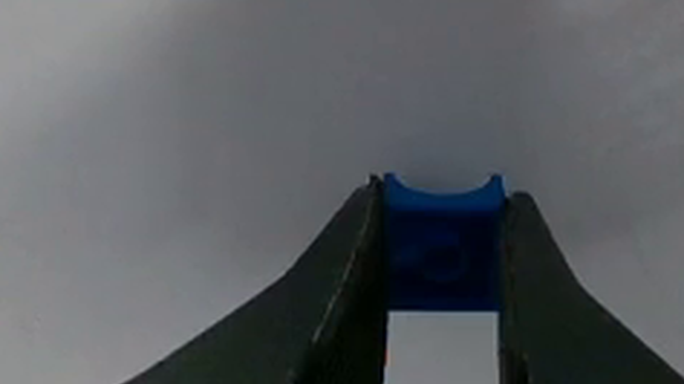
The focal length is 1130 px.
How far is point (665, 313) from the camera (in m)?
0.176
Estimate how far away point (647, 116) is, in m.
0.162
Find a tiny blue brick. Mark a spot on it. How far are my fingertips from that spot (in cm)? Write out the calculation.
Where the fingertips would meet: pixel (444, 214), depth ≈ 14.9 cm
Tiny blue brick: pixel (440, 232), depth ≈ 14.3 cm
Ahead = object depth - fingertip depth = 14.3 - 14.9 = -0.6 cm
Right of the fingertips ≈ 0.0 cm
Down from the fingertips ≈ 0.2 cm
Straight-line distance = √(ahead² + right² + down²) = √((-0.6)² + 0.0² + 0.2²) = 0.6 cm
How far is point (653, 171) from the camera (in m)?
0.166
